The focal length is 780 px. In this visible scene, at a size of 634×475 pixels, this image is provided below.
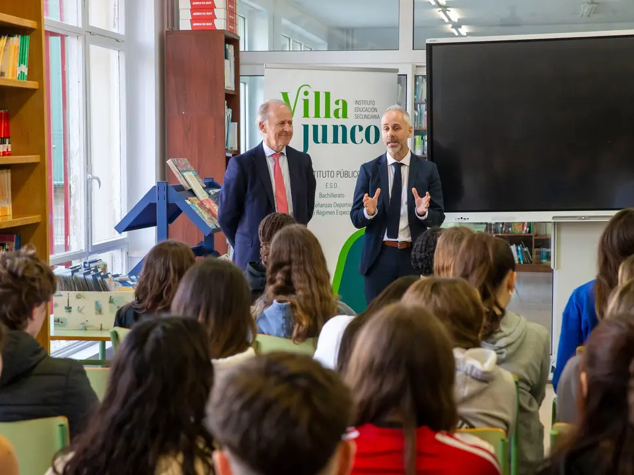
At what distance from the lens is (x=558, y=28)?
649 cm

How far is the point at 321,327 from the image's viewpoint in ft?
9.13

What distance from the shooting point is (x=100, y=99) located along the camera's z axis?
590cm

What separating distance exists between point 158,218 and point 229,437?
3.91m

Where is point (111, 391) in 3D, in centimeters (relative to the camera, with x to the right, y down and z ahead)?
(-38, 29, 144)

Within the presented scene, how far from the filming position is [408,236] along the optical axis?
171 inches

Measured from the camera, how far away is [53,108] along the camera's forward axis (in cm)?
521

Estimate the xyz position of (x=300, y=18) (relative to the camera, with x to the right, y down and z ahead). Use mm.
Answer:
(-144, -1959, 6944)

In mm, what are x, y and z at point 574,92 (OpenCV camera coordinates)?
(1596, -900, 4846)

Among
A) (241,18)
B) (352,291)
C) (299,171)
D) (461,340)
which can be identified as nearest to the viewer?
(461,340)

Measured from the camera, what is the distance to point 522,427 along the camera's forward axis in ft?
7.63

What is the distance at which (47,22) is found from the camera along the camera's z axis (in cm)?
507

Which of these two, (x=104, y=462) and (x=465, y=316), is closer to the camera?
(x=104, y=462)

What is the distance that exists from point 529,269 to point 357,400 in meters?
7.41

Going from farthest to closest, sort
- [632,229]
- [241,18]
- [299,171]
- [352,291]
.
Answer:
1. [241,18]
2. [352,291]
3. [299,171]
4. [632,229]

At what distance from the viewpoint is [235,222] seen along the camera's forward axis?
4317mm

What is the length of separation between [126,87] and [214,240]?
1.43 m

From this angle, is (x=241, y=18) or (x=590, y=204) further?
(x=241, y=18)

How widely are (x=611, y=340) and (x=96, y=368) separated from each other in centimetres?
152

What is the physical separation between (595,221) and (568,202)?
0.21m

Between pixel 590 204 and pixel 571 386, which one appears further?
pixel 590 204

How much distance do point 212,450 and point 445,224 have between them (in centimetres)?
562

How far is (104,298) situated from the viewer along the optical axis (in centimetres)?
392
